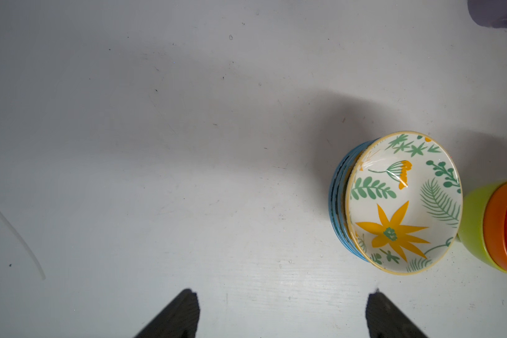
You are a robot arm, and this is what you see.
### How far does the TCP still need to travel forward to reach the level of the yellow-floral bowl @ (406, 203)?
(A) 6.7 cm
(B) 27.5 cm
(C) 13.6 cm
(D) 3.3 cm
(C) 13.6 cm

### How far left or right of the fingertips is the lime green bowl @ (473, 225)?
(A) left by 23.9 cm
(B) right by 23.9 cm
(B) right by 23.9 cm

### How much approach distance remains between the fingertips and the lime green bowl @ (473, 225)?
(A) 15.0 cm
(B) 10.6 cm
(A) 15.0 cm

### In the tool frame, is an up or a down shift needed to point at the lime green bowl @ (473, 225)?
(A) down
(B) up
(A) down

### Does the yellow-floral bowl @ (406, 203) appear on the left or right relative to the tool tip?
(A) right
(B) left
(A) right

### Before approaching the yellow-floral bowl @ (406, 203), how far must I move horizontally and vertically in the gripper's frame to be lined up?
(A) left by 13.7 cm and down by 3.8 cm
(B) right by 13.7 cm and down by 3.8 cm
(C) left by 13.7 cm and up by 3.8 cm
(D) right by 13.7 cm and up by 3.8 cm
(B) right by 13.7 cm and down by 3.8 cm

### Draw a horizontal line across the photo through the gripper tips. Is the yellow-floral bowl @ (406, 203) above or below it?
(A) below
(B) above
(B) above

